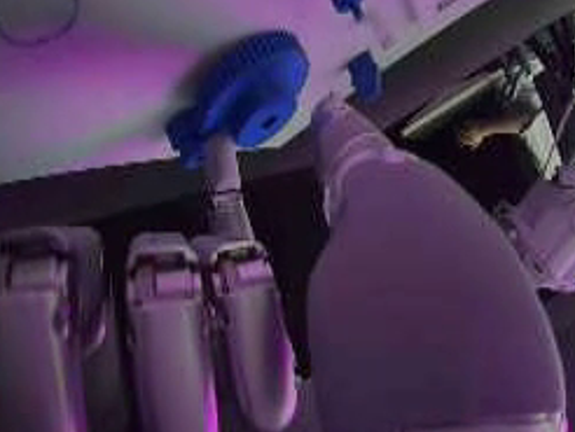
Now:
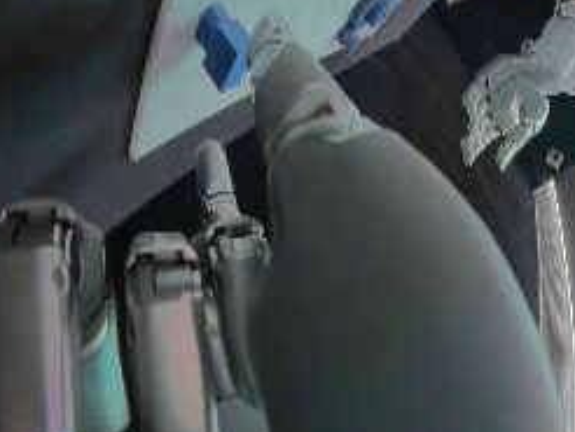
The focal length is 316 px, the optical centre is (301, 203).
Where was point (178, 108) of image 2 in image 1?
out of view
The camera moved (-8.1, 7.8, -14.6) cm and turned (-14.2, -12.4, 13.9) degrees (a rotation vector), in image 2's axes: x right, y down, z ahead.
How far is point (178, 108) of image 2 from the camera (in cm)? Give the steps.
In image 1: out of view, so can't triangulate
Depth by eye ≈ 17.3 cm
